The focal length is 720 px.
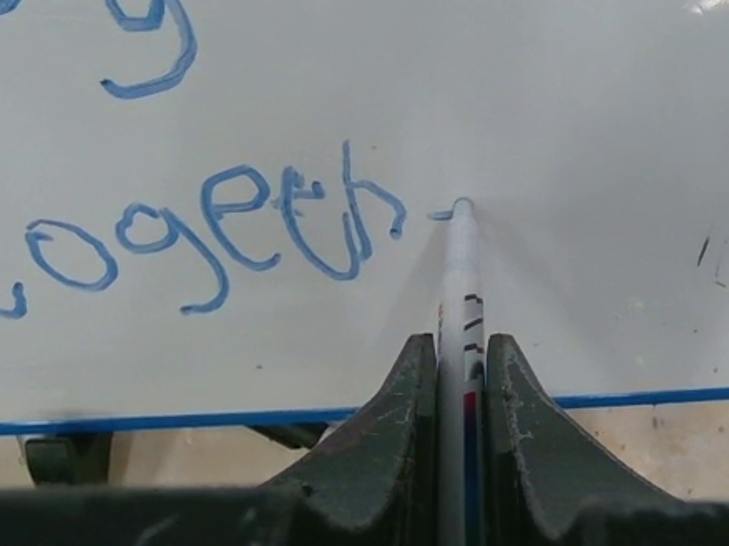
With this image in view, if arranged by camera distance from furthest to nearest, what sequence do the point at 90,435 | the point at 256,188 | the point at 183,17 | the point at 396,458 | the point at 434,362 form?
1. the point at 90,435
2. the point at 256,188
3. the point at 183,17
4. the point at 434,362
5. the point at 396,458

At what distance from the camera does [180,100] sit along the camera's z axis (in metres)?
0.178

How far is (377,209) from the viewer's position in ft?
0.633

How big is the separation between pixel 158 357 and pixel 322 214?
75mm

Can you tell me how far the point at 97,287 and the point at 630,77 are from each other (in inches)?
6.13

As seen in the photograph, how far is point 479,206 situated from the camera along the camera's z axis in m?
0.189

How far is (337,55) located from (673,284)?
0.379 feet

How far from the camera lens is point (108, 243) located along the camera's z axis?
0.678 feet

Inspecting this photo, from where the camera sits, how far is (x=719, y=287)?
0.200 metres

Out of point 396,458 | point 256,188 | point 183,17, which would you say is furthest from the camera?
point 256,188

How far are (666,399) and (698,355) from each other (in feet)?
0.069

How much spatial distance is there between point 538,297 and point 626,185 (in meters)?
0.044

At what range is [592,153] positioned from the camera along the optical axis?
6.95 inches

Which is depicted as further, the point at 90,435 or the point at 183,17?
the point at 90,435

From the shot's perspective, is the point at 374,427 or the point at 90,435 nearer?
the point at 374,427

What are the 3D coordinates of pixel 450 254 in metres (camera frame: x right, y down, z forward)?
(0.022, -0.004, 0.175)

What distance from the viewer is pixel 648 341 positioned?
214mm

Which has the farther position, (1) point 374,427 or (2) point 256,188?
(2) point 256,188

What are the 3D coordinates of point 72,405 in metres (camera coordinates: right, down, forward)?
(-0.091, 0.042, 0.248)

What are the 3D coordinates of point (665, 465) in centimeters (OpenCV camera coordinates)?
(10.9, 7.1, 25.0)

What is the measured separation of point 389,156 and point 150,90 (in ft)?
0.189

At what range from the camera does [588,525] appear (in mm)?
33

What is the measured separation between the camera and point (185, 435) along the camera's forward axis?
0.902 ft
